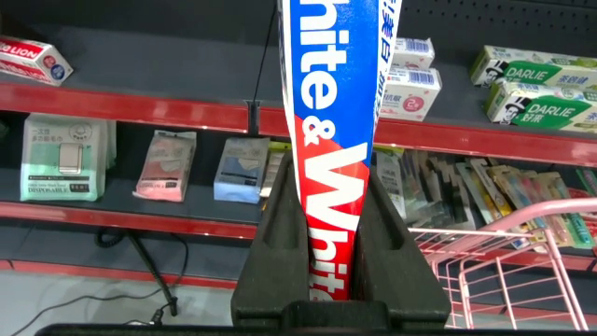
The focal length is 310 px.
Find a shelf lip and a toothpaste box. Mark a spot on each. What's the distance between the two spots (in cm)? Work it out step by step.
Shelf lip: at (23, 98), depth ~ 40.5 cm
Toothpaste box: at (32, 60), depth ~ 36.6 cm
Difference across the image ~ 5.9 cm
Depth difference = 40.5 - 36.6 = 3.9 cm
Total distance = sqrt(difference across the image**2 + depth difference**2) = sqrt(5.9**2 + 3.9**2) = 7.1 cm
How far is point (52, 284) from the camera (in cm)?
111.6
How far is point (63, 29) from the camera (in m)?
0.475
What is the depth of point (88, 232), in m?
1.089
